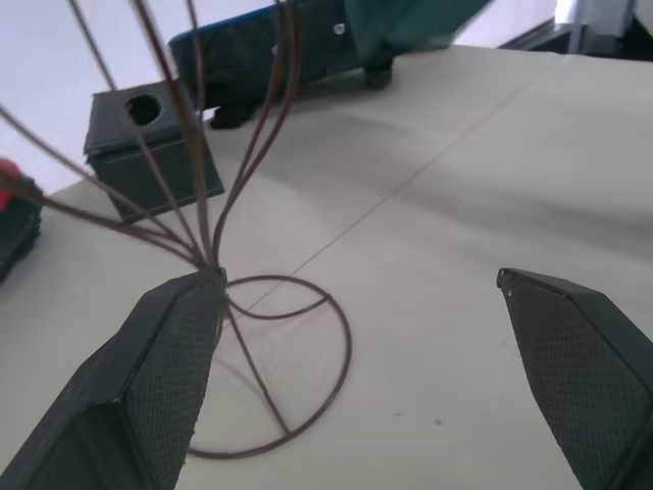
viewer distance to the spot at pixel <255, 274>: 0.35m
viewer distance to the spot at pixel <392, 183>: 0.43m
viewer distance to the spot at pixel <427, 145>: 0.48m
